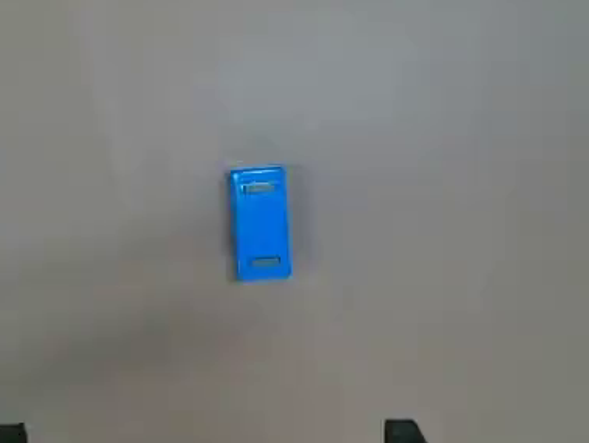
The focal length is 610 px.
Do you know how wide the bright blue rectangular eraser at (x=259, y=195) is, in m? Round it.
About 0.05 meters
